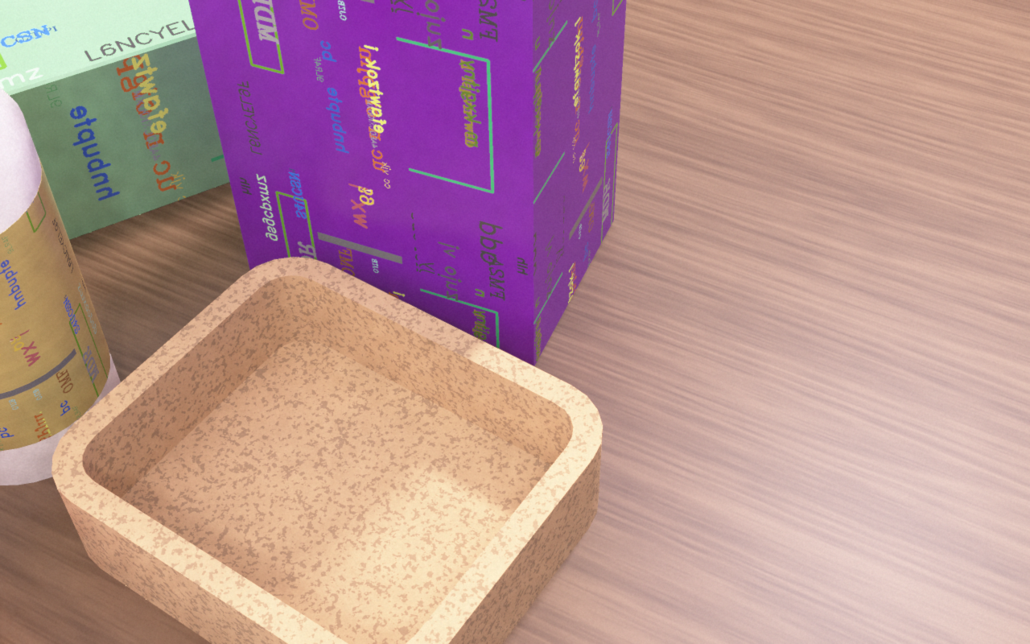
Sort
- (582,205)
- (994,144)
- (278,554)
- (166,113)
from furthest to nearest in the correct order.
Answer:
(994,144) > (166,113) > (582,205) > (278,554)

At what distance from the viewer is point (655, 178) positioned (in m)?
0.428

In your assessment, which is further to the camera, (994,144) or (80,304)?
(994,144)

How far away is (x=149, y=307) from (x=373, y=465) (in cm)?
9.5

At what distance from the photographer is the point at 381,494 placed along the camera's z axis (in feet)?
1.116

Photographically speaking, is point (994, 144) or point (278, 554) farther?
point (994, 144)

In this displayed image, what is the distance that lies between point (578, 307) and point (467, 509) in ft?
0.264

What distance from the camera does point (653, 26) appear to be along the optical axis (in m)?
0.487

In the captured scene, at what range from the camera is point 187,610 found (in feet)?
1.015

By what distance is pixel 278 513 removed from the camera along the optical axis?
1.104ft

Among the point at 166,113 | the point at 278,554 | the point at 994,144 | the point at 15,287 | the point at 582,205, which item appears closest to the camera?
the point at 15,287

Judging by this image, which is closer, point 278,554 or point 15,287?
point 15,287

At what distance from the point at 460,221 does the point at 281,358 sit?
7.1 centimetres

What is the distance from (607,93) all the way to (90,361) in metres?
0.157

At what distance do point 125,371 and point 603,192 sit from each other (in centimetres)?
14.9

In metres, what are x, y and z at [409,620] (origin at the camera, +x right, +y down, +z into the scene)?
(-0.026, 0.072, 0.315)

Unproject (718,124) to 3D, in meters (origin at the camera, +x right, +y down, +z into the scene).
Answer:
(0.070, -0.068, 0.447)

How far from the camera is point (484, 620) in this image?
0.295 meters

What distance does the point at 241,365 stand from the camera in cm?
36.3

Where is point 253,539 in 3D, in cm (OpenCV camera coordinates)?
(-6.6, 5.5, 33.1)

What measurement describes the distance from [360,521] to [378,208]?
8.4 cm

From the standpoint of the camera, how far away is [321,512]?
0.337 meters

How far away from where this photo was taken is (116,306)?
392 mm
